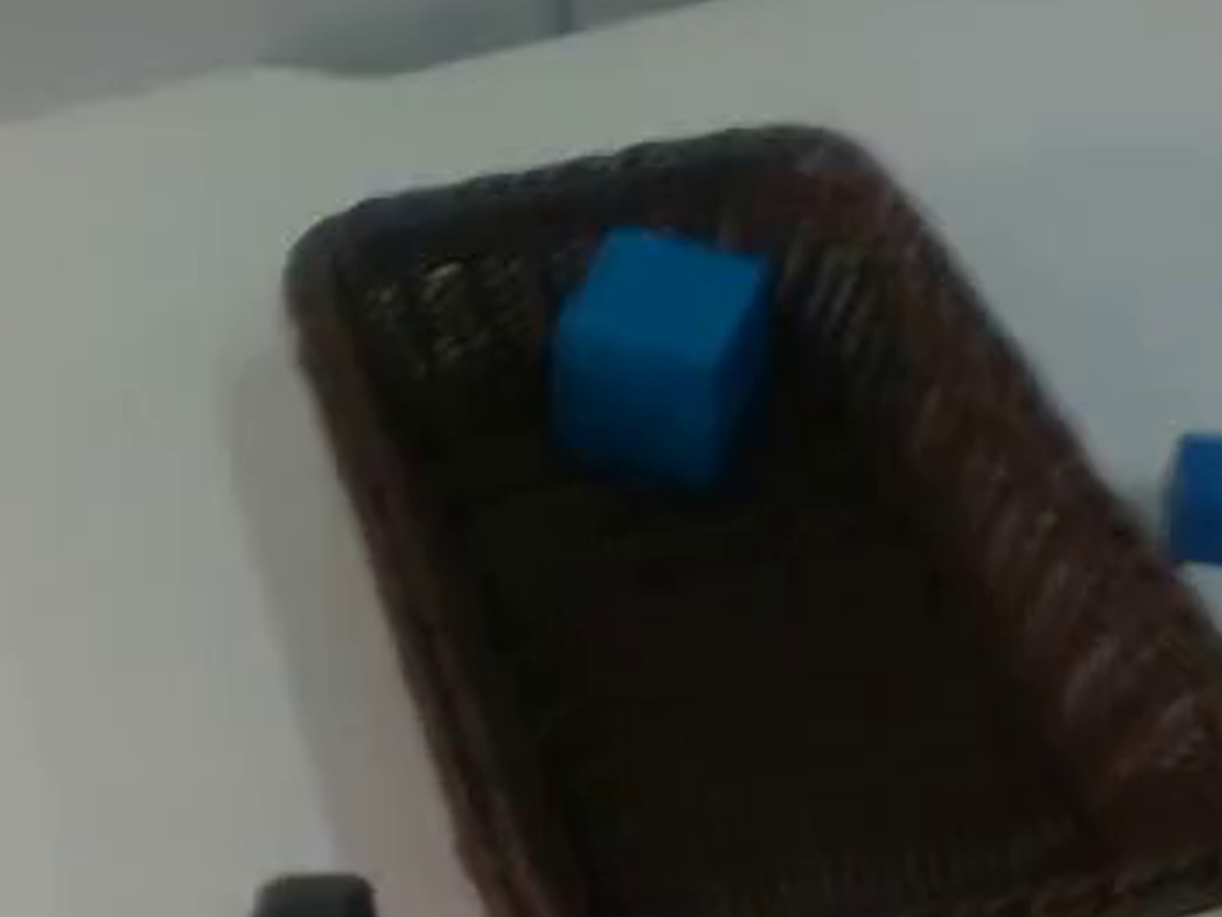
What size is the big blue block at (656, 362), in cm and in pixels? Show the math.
True size ≈ 7.1 cm
Edge pixels: (634, 475), (681, 240)
Apparent size = sqrt((681 - 634)^2 + (475 - 240)^2) = 240 px
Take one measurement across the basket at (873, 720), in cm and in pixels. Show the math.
True size ≈ 19.0 cm
Edge pixels: (409, 676), (1084, 461)
Apparent size = sqrt((1084 - 409)^2 + (676 - 461)^2) = 708 px
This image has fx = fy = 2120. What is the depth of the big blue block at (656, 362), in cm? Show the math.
Depth = focal length * true size / apparent size = 2120 * 7.1 / 240 = 62.7 cm
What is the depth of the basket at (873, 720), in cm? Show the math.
Depth = focal length * true size / apparent size = 2120 * 19.0 / 708 = 56.9 cm
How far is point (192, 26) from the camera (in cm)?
81.3
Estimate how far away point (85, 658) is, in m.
0.618
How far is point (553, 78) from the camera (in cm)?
81.7
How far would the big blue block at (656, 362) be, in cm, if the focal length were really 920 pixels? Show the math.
Depth = focal length * true size / apparent size = 920 * 7.1 / 240 = 27.2 cm
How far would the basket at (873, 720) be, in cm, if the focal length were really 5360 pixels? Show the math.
Depth = focal length * true size / apparent size = 5360 * 19.0 / 708 = 143.8 cm
